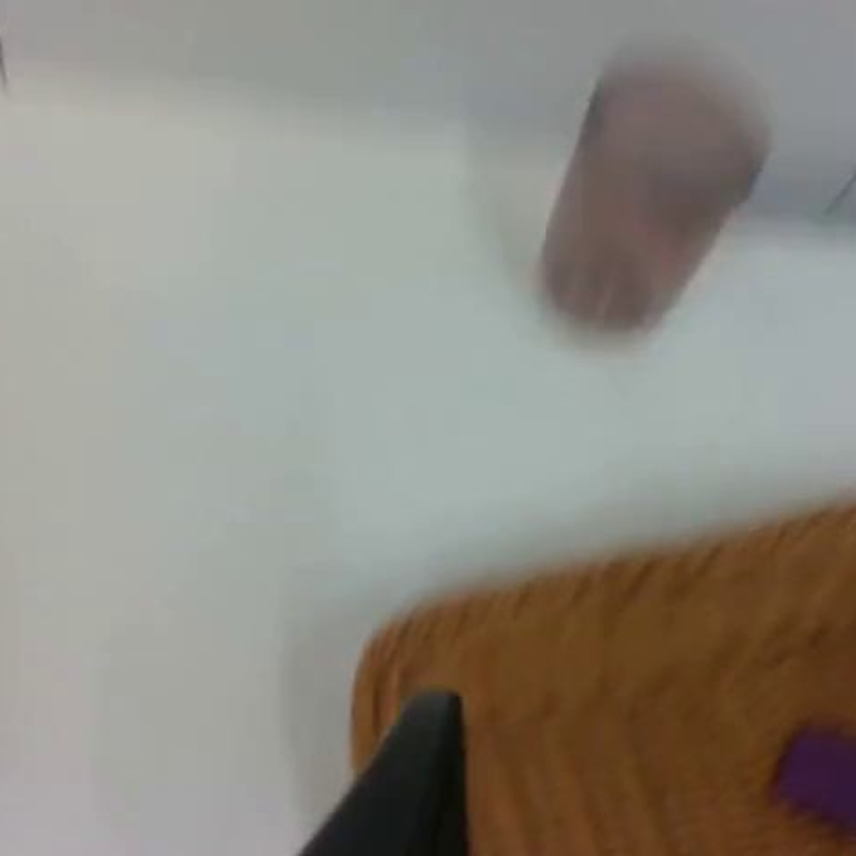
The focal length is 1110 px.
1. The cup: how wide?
2.7 in.
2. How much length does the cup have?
4.7 in.
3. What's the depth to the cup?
17.1 in.
